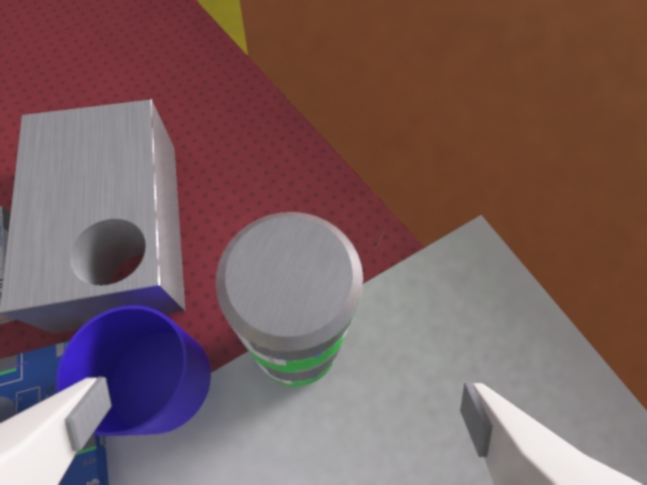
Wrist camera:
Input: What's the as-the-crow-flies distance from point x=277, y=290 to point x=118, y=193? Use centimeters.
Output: 16 cm
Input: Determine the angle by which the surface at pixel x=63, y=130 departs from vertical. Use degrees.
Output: 90°
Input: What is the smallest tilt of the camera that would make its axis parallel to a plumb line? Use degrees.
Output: 24°
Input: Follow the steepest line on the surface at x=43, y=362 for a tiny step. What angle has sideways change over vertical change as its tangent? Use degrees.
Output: 90°
